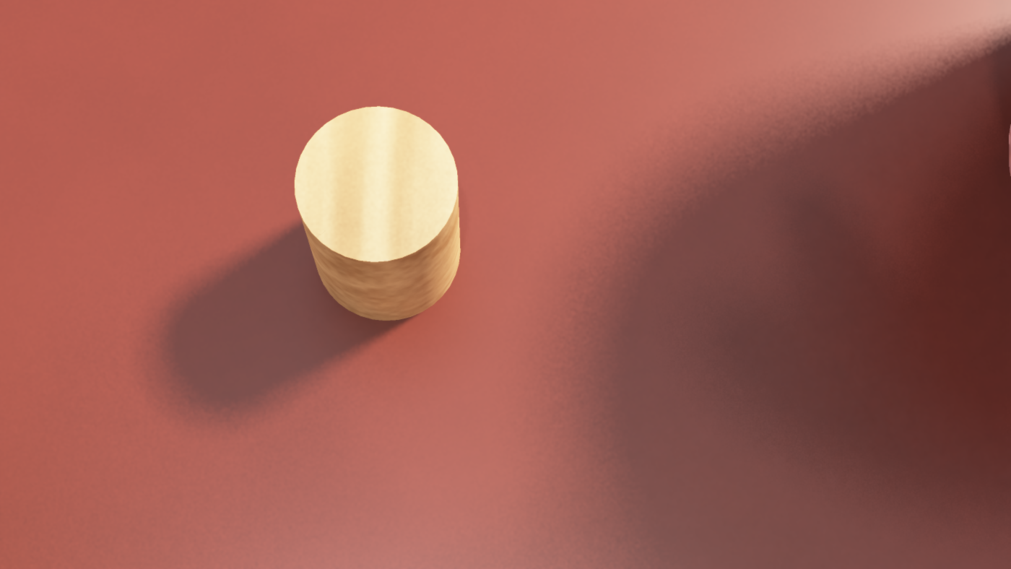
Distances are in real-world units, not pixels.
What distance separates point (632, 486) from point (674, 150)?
6.4 cm

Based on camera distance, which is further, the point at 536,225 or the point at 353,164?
the point at 536,225

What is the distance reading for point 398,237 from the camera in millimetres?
300

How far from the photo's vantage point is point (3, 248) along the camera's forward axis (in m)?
0.340

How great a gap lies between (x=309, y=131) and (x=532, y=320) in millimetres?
55

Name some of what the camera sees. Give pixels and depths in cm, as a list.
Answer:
- cylinder (380, 211): 30.1 cm

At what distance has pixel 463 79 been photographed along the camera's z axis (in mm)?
350

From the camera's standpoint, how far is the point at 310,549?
326 millimetres

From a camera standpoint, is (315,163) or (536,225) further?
(536,225)

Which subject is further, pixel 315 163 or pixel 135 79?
pixel 135 79

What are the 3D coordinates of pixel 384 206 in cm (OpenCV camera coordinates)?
(-2.0, -1.3, 30.2)

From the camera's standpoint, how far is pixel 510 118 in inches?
13.70

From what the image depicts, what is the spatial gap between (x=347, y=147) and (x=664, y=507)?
3.39 inches

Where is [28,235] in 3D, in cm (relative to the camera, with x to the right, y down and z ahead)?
(-8.8, -0.9, 34.1)

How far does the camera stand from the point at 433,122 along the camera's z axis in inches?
13.68

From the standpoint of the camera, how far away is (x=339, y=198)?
30.2 centimetres

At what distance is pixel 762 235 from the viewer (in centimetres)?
34.3

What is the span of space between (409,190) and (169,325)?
0.201 ft
